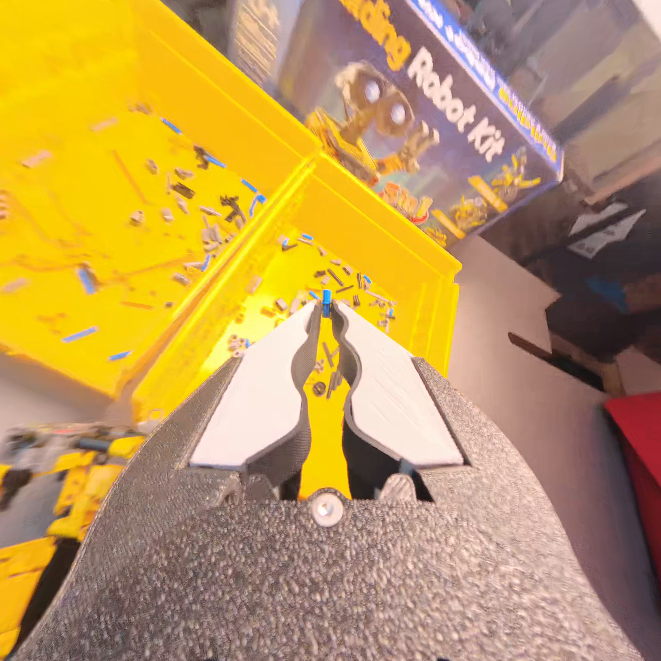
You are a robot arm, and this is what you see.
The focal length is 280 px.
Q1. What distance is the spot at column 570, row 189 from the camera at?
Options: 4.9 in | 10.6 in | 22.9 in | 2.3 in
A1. 10.6 in

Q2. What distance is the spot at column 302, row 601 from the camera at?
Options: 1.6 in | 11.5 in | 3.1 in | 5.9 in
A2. 1.6 in

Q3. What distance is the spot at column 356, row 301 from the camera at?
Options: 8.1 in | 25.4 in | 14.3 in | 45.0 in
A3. 14.3 in

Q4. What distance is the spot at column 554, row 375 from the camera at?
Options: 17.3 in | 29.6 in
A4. 17.3 in

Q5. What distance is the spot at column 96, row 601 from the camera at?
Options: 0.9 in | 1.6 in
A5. 1.6 in

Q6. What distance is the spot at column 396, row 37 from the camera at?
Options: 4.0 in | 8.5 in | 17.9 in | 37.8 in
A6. 8.5 in

